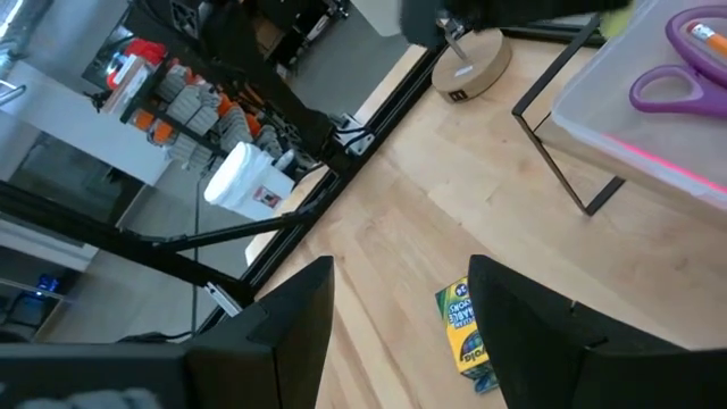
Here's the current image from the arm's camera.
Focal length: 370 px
Would going 20 cm forward take the gripper's fingertips beyond the scissors @ (705, 73)? Reply YES or NO.
YES

Tell me if the fingertips are on the left or right side of the scissors @ (705, 73) as seen in the image.
left

do the fingertips undershoot the orange pencil @ (702, 33) when the gripper goes 40 cm forward? Reply YES or NO.
NO

Please indicate whether the robot's gripper is to the left or right of the orange pencil @ (702, 33) in the image.
left

